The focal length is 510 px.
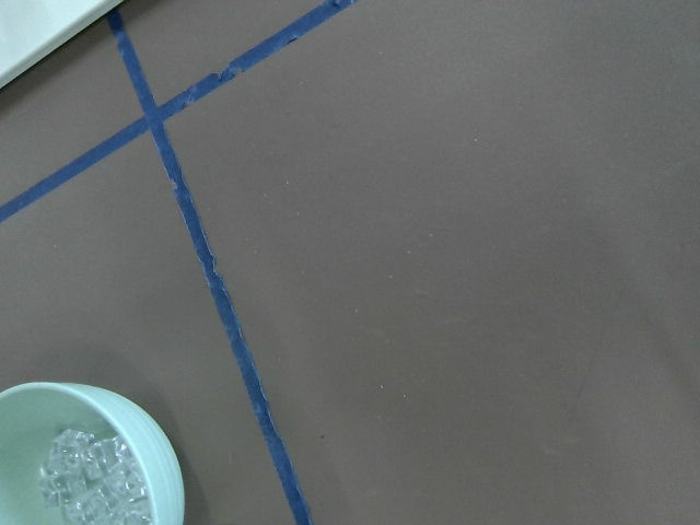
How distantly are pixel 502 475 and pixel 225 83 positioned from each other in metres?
0.261

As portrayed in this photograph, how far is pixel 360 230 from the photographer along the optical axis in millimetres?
271

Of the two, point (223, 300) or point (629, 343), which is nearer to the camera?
point (629, 343)

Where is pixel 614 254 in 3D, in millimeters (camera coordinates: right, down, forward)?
(123, -3, 237)

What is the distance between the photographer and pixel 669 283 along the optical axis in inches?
9.04

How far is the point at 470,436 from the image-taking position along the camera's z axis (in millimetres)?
250

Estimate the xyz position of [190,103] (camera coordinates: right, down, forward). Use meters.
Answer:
(-0.097, -0.095, 0.305)

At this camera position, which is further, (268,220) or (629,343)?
(268,220)

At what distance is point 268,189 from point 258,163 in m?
0.017

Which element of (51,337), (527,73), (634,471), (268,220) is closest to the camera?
(634,471)

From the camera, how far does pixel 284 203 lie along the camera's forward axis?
284mm

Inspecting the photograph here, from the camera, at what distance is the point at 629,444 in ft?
0.757

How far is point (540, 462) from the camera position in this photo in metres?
0.241

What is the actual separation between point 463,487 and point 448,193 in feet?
0.483

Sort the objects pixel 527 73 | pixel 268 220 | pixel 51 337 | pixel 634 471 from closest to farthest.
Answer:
pixel 634 471 → pixel 527 73 → pixel 268 220 → pixel 51 337

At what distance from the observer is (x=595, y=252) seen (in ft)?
0.783

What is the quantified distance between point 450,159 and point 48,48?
10.79 inches

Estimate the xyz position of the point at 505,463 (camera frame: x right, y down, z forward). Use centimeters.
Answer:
(7.5, 9.8, 24.5)

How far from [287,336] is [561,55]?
201 mm

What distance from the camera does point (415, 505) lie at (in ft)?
0.839

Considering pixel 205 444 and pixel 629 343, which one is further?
pixel 205 444

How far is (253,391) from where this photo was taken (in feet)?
0.931

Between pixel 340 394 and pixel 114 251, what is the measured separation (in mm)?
168
